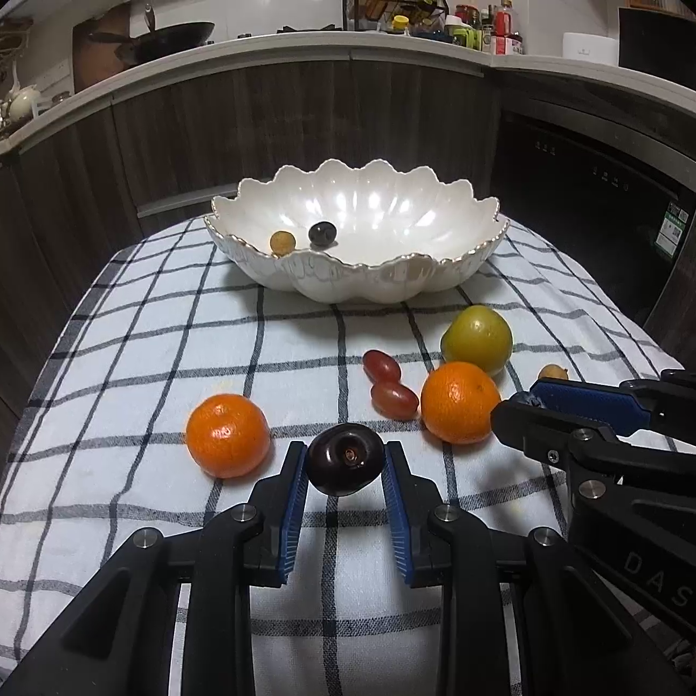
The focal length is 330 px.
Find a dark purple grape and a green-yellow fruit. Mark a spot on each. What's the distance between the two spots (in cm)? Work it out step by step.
Dark purple grape: pixel (346, 456), depth ≈ 10.5 cm
Green-yellow fruit: pixel (478, 337), depth ≈ 18.3 cm
Difference across the image ≈ 9.1 cm
Depth difference = 18.3 − 10.5 = 7.8 cm
Distance = √(difference across the image² + depth difference²) = √(9.1² + 7.8²) = 12.0 cm
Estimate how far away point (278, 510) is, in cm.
8.1
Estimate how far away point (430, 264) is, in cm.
19.4
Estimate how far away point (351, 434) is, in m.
0.108
